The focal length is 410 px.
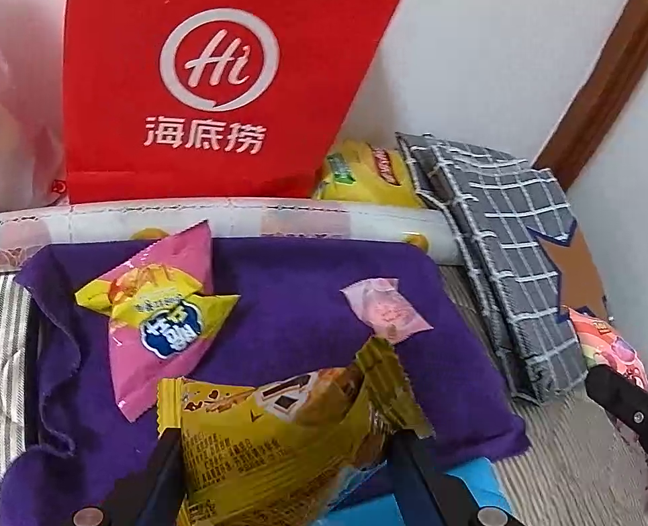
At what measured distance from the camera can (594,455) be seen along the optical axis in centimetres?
34.5

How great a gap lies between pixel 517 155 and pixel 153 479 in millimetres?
700

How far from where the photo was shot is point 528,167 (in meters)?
0.533

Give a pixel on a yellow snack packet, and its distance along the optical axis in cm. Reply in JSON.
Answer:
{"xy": [270, 457], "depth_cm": 8.7}

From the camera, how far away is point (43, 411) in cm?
17.9

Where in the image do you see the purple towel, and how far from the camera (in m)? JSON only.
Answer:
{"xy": [297, 296], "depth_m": 0.336}

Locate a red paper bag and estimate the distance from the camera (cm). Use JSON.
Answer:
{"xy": [223, 61], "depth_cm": 26.9}

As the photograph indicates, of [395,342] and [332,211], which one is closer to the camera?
[395,342]

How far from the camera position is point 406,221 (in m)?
0.400

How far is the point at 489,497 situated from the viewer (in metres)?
0.206

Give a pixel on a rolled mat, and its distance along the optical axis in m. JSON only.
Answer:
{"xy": [95, 229], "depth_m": 0.265}

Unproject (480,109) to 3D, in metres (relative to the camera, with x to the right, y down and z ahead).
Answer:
(0.222, -0.225, 0.532)

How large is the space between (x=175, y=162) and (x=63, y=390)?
0.654 ft

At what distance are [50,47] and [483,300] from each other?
482 mm

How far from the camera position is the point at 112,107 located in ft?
0.870

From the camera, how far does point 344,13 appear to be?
263mm

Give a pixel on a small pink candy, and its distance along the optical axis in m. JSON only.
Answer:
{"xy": [384, 312], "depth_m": 0.331}

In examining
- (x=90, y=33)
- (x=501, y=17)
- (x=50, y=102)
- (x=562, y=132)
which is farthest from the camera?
(x=562, y=132)

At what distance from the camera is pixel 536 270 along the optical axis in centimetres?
45.6

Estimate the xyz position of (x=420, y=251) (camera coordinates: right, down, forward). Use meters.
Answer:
(0.093, -0.013, 0.392)

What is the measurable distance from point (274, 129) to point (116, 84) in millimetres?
131

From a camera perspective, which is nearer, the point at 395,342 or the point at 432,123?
the point at 395,342
